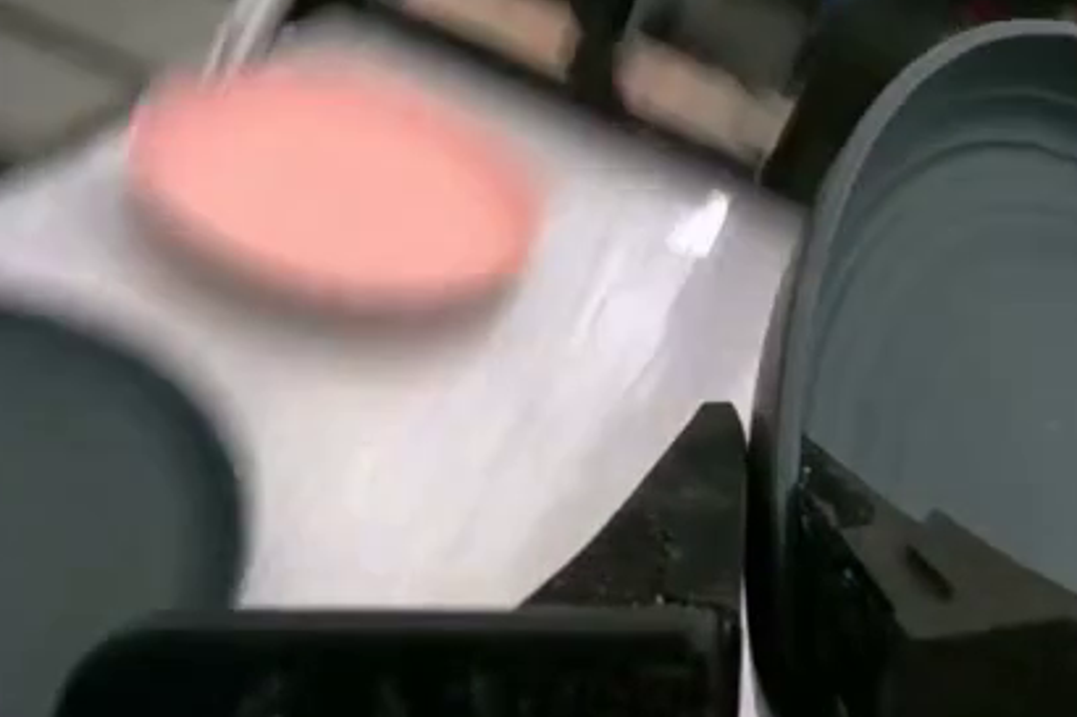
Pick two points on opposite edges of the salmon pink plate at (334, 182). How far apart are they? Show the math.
Real size ≈ 19.7 cm
Opposite edges: (132, 182), (531, 182)
Apparent size = 531 - 132 = 399 px
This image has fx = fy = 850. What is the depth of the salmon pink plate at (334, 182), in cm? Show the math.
Distance = focal length × real size / apparent size = 850 × 19.7 / 399 = 42.0 cm
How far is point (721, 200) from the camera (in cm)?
61.8
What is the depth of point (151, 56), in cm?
198.7
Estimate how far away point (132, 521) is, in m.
0.27
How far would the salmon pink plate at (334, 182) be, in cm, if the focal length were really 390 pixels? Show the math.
Distance = focal length × real size / apparent size = 390 × 19.7 / 399 = 19.3 cm
